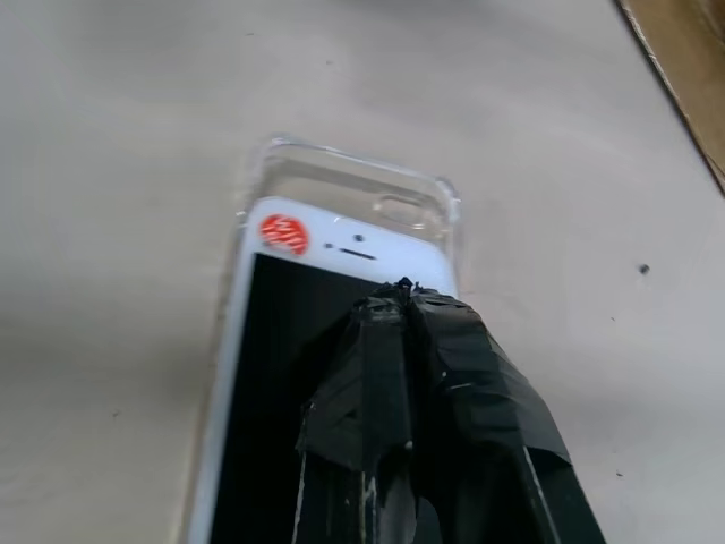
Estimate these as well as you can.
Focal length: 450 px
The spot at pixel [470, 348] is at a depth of 6.7 cm.
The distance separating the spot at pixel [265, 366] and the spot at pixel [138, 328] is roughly 2.5 cm.
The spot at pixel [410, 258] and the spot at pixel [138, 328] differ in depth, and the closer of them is the spot at pixel [138, 328].
